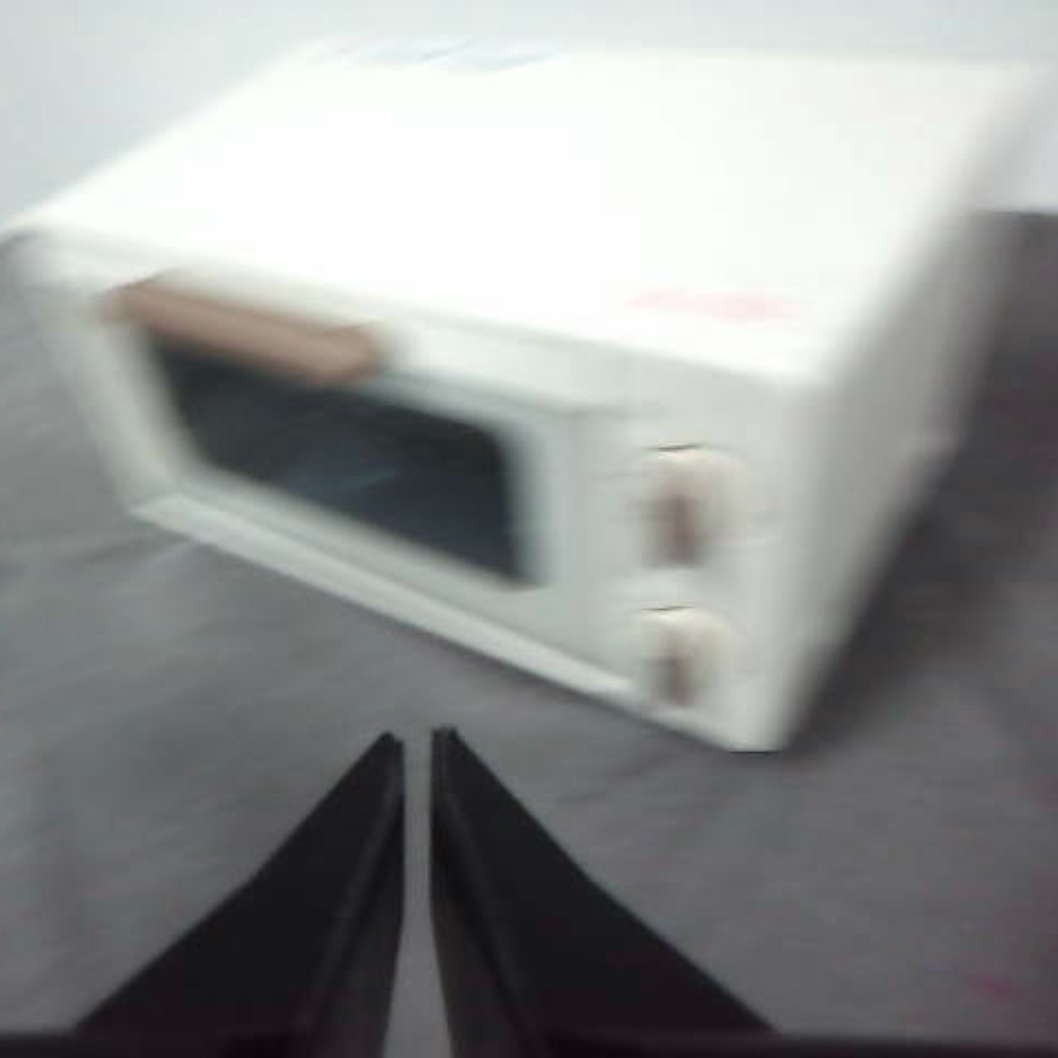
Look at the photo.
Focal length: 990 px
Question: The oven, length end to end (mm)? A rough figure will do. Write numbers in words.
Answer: four hundred twenty-four millimetres

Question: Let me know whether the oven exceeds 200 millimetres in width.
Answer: yes

